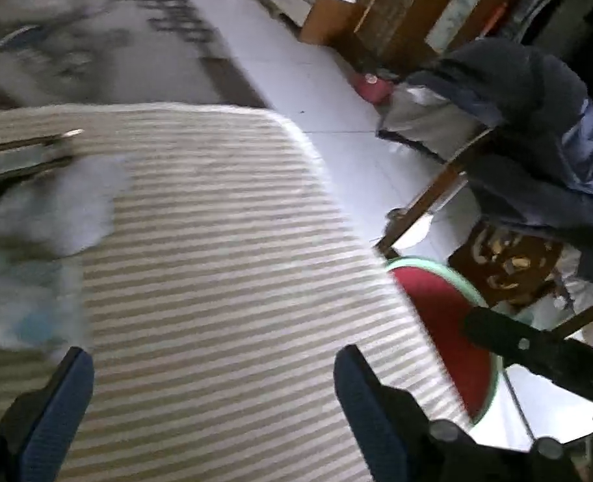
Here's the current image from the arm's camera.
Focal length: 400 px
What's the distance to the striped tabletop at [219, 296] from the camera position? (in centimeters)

The image puts the striped tabletop at [219, 296] at a depth of 27.3 cm.

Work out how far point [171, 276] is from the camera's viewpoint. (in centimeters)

Point [171, 276] has a depth from the camera of 26.5 cm.

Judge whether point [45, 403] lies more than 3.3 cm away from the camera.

Yes

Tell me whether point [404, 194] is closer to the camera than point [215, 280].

No

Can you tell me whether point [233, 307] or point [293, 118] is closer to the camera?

Out of point [233, 307] and point [293, 118], closest to the camera is point [233, 307].

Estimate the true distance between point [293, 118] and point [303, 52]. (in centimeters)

Between point [293, 118] and point [303, 52], the distance is 79.0 cm.

